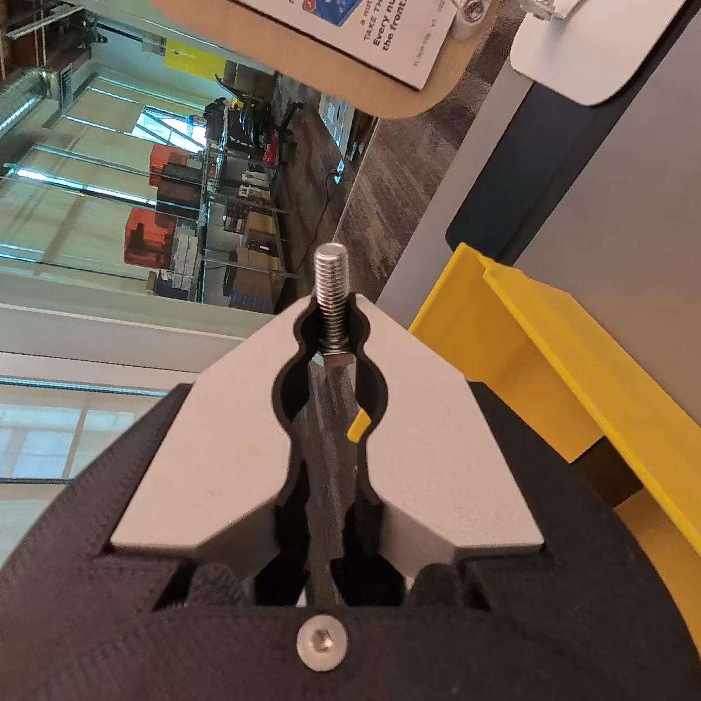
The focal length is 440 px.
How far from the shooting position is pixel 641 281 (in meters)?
0.284

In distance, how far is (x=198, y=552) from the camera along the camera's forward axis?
6.4 cm

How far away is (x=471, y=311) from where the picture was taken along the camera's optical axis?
330mm

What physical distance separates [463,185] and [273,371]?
441 millimetres

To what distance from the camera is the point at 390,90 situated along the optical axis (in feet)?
0.961

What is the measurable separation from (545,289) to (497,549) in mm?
280

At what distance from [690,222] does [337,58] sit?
9.52 inches

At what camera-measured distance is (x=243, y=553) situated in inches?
2.71

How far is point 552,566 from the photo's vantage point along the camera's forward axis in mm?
63

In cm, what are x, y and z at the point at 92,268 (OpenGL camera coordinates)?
(-239.7, 77.9, -395.1)

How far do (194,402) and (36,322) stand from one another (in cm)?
344.0

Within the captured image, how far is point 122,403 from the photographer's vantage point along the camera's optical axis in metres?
3.096

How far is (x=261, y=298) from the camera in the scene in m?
3.793

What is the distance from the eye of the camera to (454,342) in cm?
35.0

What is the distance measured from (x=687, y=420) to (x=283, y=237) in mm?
4596

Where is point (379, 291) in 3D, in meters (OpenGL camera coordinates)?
(0.150, 0.326, -2.317)

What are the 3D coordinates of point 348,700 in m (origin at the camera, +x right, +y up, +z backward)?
(0.000, -0.036, -0.047)
